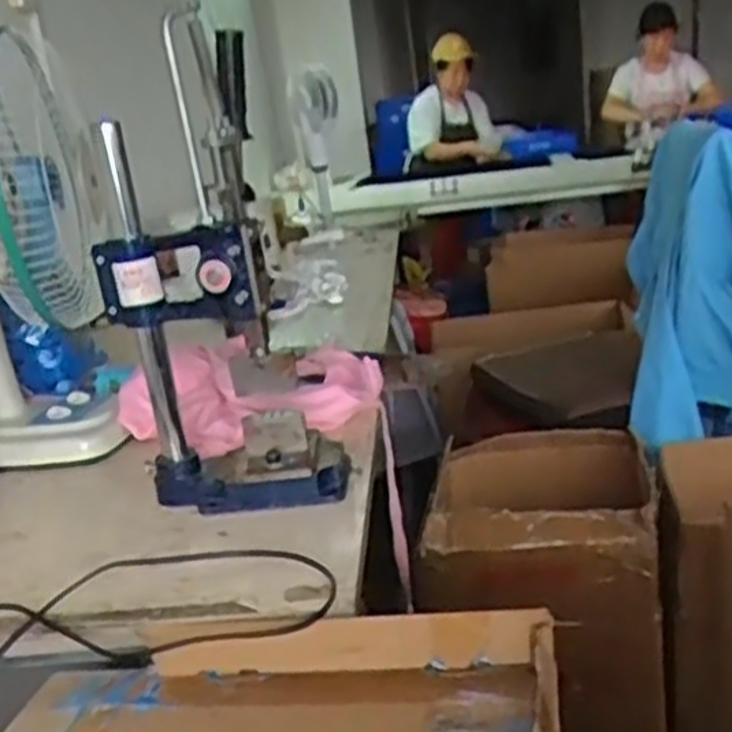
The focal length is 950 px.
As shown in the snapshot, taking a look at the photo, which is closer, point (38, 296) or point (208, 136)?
point (208, 136)

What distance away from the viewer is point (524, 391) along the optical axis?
6.711ft

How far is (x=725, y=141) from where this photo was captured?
1.990 m

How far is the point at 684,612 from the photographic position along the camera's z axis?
4.627ft

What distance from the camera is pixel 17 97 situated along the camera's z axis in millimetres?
1193

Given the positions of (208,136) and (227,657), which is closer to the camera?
(227,657)

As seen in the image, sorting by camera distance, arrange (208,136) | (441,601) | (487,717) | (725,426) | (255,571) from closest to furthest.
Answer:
1. (487,717)
2. (255,571)
3. (208,136)
4. (441,601)
5. (725,426)

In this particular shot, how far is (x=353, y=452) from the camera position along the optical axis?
108.7 centimetres

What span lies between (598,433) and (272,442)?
95.4cm

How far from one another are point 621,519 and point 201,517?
0.707 m

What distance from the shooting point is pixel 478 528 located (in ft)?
4.646

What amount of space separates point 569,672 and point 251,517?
71.7cm

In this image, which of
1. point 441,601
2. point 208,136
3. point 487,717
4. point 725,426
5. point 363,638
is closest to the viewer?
point 487,717

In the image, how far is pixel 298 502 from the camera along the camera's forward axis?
3.174 ft

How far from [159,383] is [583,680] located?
2.739 ft

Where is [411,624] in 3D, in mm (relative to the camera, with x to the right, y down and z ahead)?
(34, 194, 695)

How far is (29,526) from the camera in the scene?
1.007 meters

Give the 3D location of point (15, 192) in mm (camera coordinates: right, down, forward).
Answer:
(-423, -208, 1175)

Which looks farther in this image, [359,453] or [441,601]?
[441,601]

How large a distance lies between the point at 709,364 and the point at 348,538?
47.06 inches

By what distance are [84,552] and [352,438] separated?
34.3 centimetres

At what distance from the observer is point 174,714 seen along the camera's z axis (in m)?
0.674

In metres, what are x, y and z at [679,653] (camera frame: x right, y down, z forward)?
(0.500, 0.459, 1.465)
